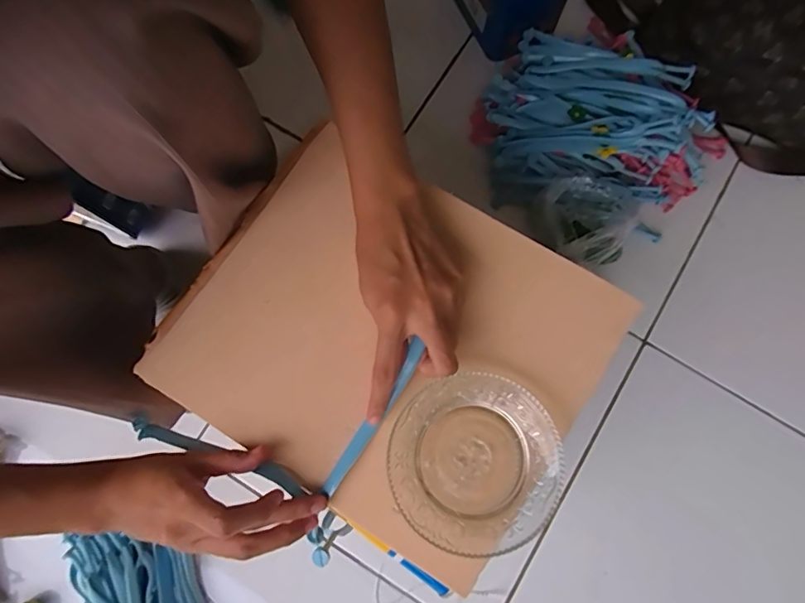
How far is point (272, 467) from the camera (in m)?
0.336
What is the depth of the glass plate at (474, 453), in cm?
33.7
